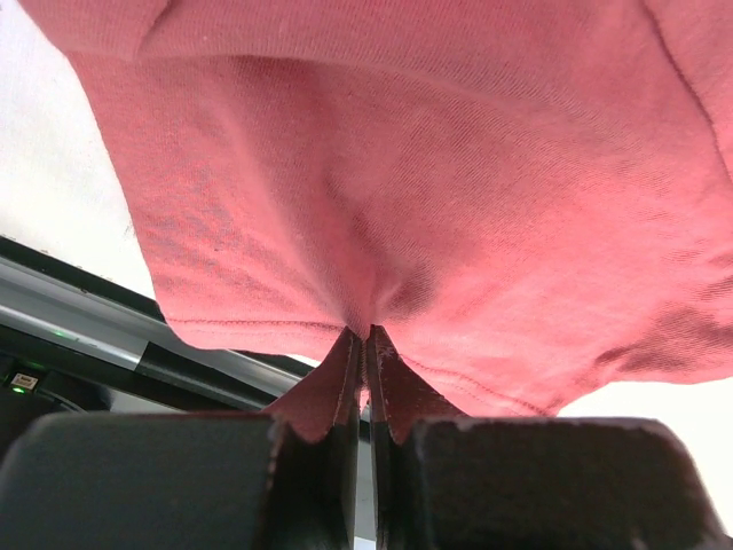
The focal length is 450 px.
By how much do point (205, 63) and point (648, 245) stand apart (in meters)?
0.123

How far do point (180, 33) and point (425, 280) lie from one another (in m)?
0.088

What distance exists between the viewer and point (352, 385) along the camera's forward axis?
95mm

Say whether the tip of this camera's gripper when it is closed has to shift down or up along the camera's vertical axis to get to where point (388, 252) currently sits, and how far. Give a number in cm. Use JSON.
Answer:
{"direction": "up", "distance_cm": 2.6}

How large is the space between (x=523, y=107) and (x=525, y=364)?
10.0cm

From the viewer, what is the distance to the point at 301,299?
5.74 inches

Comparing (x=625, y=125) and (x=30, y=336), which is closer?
(x=625, y=125)

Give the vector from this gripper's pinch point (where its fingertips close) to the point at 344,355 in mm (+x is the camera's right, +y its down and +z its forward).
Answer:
(-3, 1, -37)

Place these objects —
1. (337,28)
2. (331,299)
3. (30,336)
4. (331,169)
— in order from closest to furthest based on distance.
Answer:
(337,28) < (331,169) < (331,299) < (30,336)

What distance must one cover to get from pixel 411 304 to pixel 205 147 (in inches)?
2.93

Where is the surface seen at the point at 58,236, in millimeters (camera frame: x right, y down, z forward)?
(-94, -15, 139)

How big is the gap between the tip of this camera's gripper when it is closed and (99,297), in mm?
97

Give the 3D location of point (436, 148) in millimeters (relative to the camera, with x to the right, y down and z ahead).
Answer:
(18, -34, 112)

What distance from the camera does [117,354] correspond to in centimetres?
18.3

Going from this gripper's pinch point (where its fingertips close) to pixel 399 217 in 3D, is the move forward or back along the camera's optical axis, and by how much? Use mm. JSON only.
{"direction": "back", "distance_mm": 23}

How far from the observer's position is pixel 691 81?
0.095m

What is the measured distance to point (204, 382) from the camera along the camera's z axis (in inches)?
7.77

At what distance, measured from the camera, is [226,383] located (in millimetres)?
200

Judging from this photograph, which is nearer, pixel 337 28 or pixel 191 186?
pixel 337 28

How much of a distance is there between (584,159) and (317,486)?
0.320ft

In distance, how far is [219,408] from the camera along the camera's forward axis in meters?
0.204

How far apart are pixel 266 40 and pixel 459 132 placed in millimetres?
48

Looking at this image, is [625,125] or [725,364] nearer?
[625,125]

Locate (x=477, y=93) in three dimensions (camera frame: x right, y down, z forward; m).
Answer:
(0.025, -0.042, 0.098)

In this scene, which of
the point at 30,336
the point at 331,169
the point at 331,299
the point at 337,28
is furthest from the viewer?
the point at 30,336

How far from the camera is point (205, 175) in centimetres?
11.9

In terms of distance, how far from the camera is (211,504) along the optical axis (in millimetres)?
30
